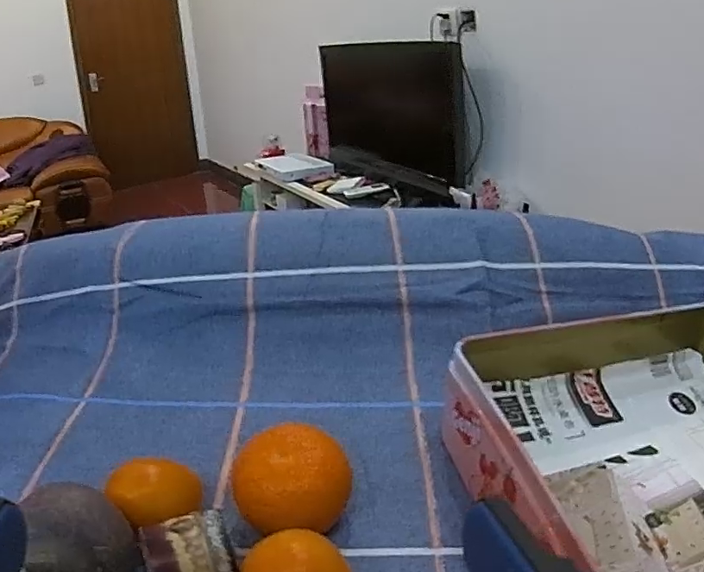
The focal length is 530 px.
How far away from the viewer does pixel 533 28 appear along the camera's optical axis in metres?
1.328

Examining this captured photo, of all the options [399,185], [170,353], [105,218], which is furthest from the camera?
[105,218]

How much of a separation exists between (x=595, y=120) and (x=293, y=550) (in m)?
1.395

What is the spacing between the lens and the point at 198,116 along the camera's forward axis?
4184mm

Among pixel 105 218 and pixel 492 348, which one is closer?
pixel 492 348

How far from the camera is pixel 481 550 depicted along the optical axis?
0.098 metres

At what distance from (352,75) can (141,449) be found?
6.147 feet

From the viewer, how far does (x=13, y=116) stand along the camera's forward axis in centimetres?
331.5

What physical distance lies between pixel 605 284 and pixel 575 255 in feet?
0.088

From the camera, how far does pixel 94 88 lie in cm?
363.9

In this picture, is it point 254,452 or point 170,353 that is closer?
point 254,452

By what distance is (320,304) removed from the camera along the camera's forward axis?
310 mm

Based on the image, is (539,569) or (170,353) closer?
(539,569)

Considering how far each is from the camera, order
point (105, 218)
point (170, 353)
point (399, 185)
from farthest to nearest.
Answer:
point (105, 218), point (399, 185), point (170, 353)

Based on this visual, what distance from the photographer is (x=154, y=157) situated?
4.099 metres

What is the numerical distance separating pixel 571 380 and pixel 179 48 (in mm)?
4448

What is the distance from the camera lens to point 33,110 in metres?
3.393

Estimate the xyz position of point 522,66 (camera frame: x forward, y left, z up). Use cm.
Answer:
(141.3, -52.5, 64.9)

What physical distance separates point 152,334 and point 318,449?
165 mm

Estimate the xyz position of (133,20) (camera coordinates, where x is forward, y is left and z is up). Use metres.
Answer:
(3.631, 1.630, 2.219)

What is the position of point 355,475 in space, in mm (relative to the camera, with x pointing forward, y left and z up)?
(222, -3, -83)

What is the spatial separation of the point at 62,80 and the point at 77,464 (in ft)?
13.853

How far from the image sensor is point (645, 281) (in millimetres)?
315
